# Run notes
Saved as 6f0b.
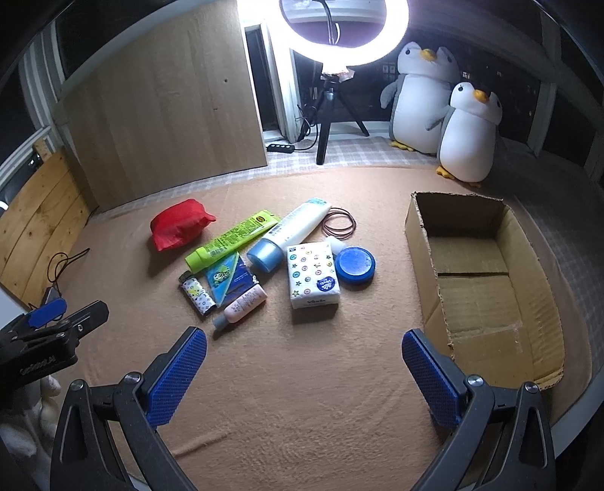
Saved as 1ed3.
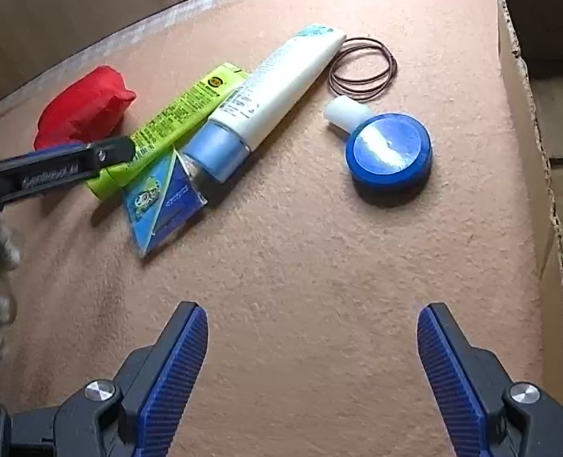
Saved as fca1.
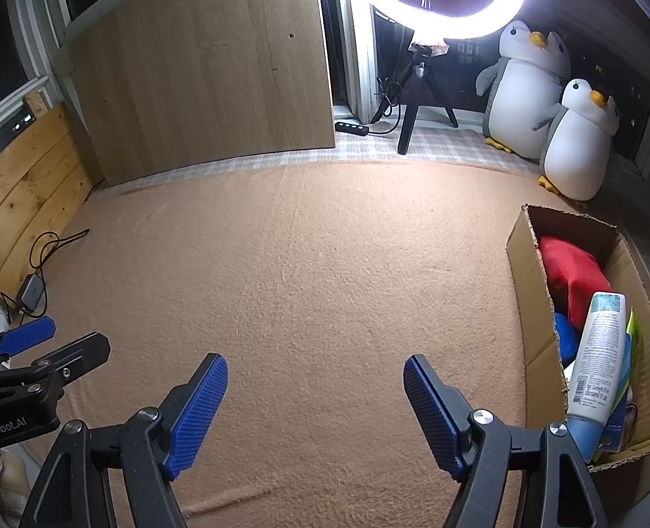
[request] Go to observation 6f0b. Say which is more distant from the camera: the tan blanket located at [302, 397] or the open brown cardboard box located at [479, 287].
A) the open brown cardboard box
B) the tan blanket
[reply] A)
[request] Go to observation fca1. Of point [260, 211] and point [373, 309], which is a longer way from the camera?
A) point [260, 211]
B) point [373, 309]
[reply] A)
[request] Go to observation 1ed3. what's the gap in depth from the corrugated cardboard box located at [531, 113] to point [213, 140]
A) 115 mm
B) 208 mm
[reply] A)
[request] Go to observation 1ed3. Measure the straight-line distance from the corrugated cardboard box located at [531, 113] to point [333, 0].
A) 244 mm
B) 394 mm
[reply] A)
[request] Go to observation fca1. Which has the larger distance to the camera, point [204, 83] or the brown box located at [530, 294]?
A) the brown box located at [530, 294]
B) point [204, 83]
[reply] B)
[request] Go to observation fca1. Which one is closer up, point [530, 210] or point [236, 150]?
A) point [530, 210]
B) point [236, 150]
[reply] A)
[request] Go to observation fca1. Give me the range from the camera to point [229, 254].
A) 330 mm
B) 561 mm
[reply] A)
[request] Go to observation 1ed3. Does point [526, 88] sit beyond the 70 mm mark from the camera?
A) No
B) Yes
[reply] B)
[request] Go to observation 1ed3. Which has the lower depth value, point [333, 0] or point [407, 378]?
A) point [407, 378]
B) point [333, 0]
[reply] A)
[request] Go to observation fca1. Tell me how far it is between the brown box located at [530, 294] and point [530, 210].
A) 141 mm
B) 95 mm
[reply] B)
